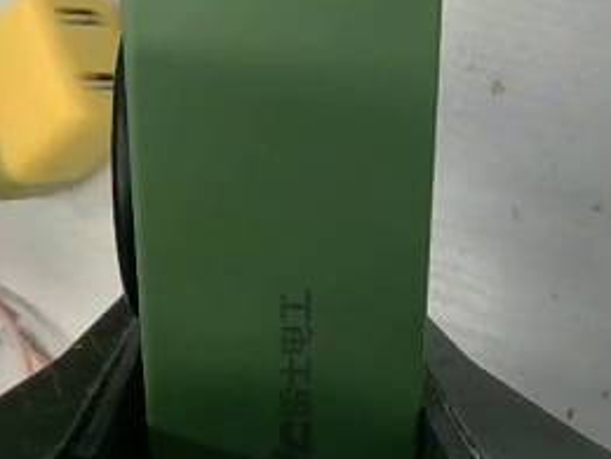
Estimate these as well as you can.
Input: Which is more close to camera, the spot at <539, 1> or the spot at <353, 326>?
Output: the spot at <353, 326>
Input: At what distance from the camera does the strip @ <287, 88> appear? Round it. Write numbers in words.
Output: three inches
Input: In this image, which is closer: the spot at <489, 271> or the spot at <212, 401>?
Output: the spot at <212, 401>
